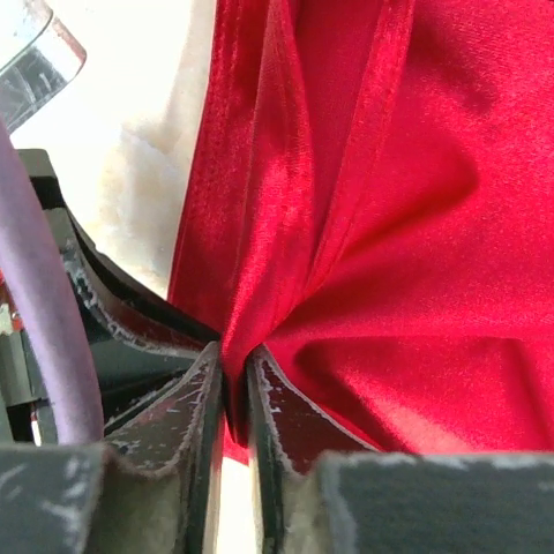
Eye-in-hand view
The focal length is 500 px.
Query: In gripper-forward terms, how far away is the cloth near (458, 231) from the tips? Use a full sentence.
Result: Along the gripper's pointing direction, the cloth near (458, 231) lies ahead of the fingertips by 37 millimetres.
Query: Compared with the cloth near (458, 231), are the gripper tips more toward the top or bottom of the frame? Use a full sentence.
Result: The gripper tips are nearer the bottom of the frame than the cloth near (458, 231).
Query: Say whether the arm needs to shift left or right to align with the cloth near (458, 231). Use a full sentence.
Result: Aligning the TCP with the cloth near (458, 231) requires a shift to the right.
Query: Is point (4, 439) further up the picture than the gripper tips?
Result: No.
